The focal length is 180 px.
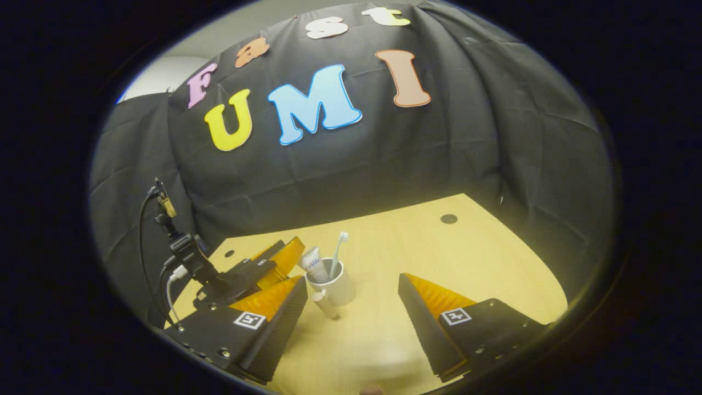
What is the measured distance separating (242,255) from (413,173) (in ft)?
2.347

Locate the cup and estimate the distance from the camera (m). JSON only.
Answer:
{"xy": [338, 288], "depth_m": 0.251}

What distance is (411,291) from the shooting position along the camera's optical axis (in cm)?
11.0

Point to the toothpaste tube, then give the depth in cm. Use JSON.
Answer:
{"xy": [312, 263], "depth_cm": 24.0}

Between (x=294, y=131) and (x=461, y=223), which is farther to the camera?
(x=294, y=131)

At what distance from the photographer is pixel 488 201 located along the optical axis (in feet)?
1.987

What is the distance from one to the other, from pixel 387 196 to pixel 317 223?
12.29 inches

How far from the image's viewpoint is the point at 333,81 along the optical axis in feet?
1.661

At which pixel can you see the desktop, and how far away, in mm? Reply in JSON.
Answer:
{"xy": [417, 252], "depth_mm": 374}

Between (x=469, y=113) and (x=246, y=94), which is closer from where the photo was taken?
(x=469, y=113)

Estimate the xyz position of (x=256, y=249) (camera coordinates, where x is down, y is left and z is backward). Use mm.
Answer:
(190, 338, -540)

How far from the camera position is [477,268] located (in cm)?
26.5

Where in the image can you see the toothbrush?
[338, 252]

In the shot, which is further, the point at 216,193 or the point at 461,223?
the point at 216,193

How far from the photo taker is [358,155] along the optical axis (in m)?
0.607

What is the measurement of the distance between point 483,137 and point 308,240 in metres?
0.793

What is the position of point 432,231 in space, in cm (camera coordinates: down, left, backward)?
(8.7, -21.5, -42.4)

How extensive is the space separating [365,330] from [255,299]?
0.760ft

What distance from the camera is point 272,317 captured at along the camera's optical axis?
73 mm

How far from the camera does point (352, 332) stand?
22.2 centimetres

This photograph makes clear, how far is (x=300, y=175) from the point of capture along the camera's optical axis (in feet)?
2.160
